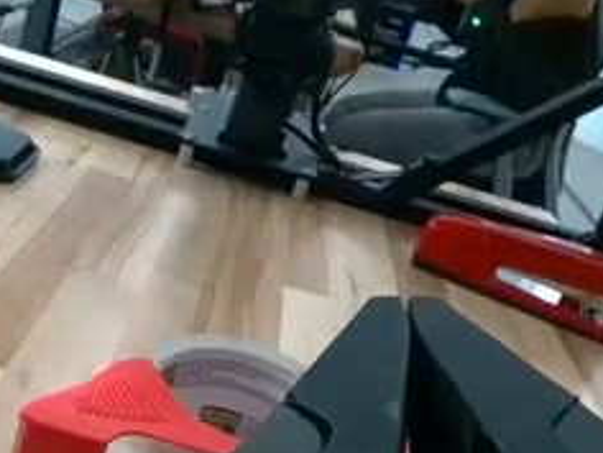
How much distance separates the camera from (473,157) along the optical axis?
0.76m

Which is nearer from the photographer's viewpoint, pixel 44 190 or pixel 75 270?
pixel 75 270

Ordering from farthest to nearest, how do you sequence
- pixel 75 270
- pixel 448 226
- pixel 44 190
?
1. pixel 448 226
2. pixel 44 190
3. pixel 75 270

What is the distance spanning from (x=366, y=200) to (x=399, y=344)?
0.68 meters

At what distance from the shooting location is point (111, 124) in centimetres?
74.9

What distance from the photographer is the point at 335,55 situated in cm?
73.1

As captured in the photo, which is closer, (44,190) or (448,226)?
(44,190)

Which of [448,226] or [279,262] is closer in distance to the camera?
[279,262]

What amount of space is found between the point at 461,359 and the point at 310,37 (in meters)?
0.65

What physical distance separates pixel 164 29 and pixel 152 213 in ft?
3.97

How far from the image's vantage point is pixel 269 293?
55.7 centimetres

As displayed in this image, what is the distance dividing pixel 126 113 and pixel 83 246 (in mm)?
248

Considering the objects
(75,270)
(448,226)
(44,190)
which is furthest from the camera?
(448,226)

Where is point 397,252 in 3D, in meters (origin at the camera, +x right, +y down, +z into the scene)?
(0.081, 0.021, 0.696)

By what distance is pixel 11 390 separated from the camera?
0.39 meters

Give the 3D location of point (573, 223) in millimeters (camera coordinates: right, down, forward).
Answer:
(279, -3, 835)

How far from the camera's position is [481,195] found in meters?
0.84

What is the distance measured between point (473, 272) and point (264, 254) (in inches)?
6.96

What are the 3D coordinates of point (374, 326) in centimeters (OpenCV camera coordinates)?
(0.9, 1.1, 9.6)

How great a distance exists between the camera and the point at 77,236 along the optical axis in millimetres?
548

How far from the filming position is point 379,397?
7.6cm

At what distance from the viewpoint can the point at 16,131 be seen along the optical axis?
2.105 feet

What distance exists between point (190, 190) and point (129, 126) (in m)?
0.12
